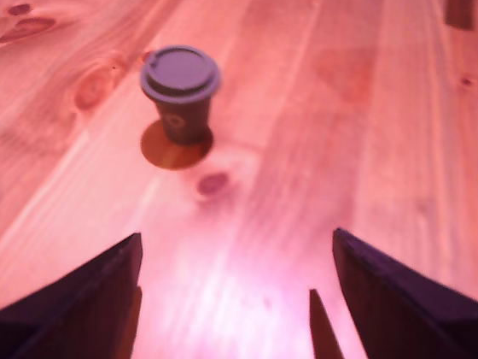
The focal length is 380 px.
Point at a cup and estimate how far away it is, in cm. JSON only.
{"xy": [180, 79], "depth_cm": 16.8}
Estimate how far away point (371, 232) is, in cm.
16.7
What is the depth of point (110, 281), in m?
0.10
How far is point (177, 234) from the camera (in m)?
0.17
